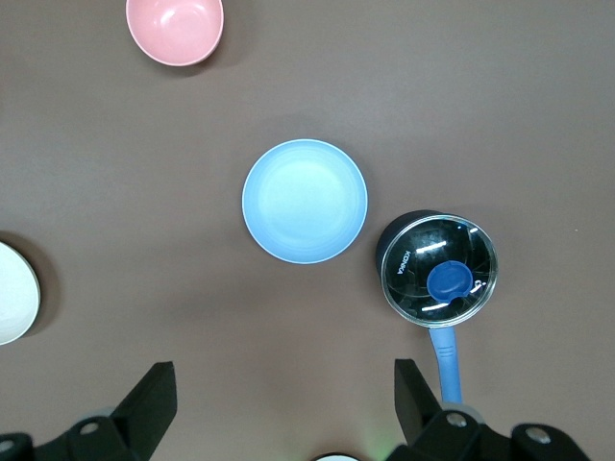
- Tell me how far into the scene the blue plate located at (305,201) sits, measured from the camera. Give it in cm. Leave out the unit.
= 61.2
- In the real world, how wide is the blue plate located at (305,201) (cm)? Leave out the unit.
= 20.2
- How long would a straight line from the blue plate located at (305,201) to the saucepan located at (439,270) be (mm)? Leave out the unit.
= 239
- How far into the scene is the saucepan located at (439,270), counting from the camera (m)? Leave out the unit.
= 0.492
